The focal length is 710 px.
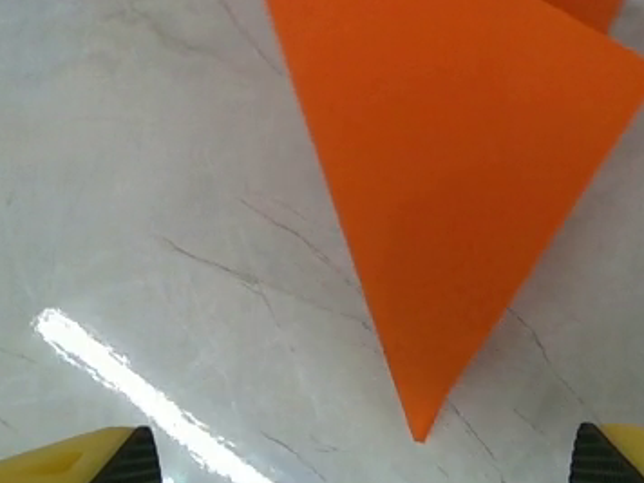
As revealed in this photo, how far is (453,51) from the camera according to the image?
0.428 feet

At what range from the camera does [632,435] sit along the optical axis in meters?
0.08

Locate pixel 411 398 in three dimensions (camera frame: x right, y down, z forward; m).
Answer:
(0.019, 0.033, 0.154)

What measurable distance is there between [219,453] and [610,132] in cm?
11.3

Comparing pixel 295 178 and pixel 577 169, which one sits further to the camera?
pixel 295 178

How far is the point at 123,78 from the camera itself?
0.591 ft

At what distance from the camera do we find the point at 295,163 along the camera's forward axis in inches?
6.65

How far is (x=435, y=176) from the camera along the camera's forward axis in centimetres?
13.8

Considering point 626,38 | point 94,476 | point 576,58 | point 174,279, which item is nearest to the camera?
point 94,476

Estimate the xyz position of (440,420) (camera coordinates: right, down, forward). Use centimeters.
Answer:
(2.7, 4.0, 16.0)

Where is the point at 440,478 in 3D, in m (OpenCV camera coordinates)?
(0.026, 0.052, 0.160)

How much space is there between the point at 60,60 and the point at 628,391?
6.25 inches

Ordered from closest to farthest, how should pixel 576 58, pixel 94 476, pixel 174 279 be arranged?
pixel 94 476, pixel 576 58, pixel 174 279

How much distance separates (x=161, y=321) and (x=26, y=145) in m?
0.06

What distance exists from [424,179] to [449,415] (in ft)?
0.18

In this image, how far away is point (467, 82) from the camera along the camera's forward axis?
0.433 ft

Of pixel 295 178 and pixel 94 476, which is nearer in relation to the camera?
pixel 94 476

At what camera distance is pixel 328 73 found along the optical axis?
133 mm

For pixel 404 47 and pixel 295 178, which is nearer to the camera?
pixel 404 47

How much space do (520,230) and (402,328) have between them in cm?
3.2

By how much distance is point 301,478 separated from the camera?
0.17 meters

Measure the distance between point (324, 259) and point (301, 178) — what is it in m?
0.02

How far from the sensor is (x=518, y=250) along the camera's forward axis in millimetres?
140
